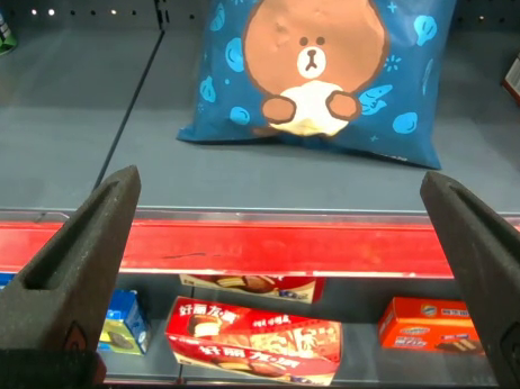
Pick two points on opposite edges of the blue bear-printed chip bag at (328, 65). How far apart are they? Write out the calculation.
Real size ≈ 16.2 cm
Opposite edges: (204, 52), (438, 77)
Size in the image = √((438 - 204)² + (77 - 52)²) = 235 px
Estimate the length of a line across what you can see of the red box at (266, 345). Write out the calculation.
Real size ≈ 25.1 cm
Opposite edges: (167, 329), (340, 357)
Size in the image = √((340 - 167)² + (357 - 329)²) = 175 px
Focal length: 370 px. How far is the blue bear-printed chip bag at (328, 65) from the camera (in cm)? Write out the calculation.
Distance from the camera = focal length × real size / size in the image = 370 × 16.2 / 235 = 25.5 cm
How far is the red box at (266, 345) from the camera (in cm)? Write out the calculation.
Distance from the camera = focal length × real size / size in the image = 370 × 25.1 / 175 = 53.1 cm
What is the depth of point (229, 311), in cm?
55.1
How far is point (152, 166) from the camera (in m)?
0.30
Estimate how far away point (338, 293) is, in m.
0.68
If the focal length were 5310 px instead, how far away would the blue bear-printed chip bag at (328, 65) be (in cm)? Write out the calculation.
Distance from the camera = focal length × real size / size in the image = 5310 × 16.2 / 235 = 366.1 cm
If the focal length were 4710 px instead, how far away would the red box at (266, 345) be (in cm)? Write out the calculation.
Distance from the camera = focal length × real size / size in the image = 4710 × 25.1 / 175 = 675.5 cm
